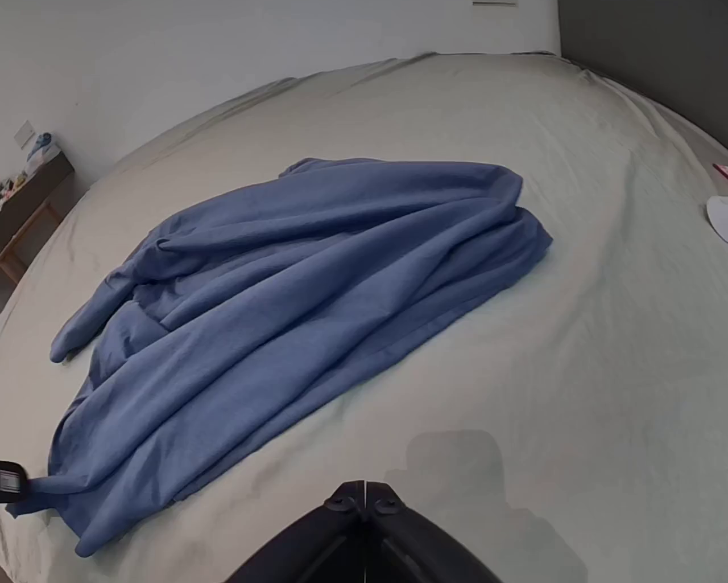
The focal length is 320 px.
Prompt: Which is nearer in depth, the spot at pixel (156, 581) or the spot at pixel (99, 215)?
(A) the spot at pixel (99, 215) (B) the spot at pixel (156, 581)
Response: (B) the spot at pixel (156, 581)

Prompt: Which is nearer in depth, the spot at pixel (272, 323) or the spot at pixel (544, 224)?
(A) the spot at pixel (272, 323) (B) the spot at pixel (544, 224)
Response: (A) the spot at pixel (272, 323)

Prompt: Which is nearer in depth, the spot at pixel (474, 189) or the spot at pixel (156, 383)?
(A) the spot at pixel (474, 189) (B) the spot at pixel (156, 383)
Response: (B) the spot at pixel (156, 383)

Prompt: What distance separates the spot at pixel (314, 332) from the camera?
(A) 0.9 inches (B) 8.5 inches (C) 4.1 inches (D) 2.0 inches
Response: (B) 8.5 inches

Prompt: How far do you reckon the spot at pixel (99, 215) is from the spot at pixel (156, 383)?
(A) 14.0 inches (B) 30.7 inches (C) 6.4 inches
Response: (B) 30.7 inches

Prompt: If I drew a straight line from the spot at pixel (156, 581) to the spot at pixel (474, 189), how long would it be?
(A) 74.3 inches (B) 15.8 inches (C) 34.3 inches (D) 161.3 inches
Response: (B) 15.8 inches

